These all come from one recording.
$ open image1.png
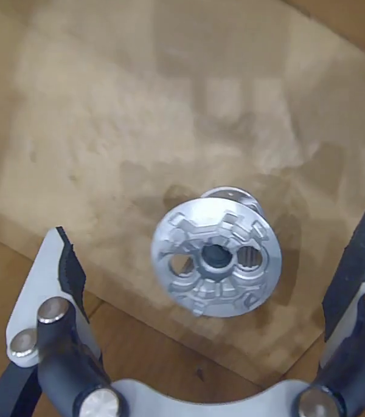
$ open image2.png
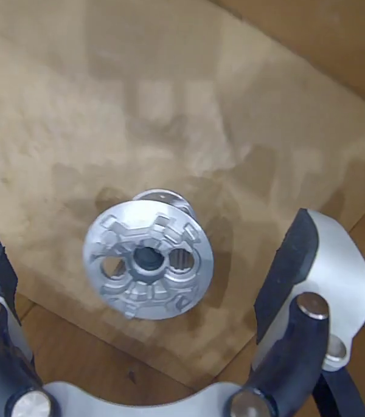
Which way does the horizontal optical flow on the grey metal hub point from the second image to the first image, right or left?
right
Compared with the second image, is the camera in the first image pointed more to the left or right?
left
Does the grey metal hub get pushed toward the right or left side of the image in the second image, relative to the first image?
left
